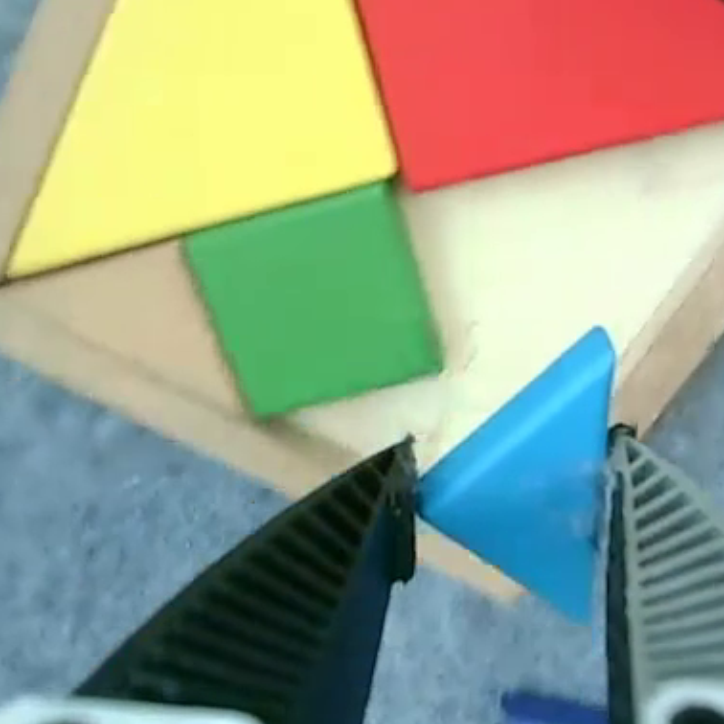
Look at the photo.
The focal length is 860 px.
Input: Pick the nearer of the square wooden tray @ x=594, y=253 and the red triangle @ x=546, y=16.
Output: the red triangle
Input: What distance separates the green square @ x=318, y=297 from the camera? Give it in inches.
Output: 5.6 in
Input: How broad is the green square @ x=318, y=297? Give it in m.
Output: 0.036 m
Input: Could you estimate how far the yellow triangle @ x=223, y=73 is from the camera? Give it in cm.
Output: 12.9 cm
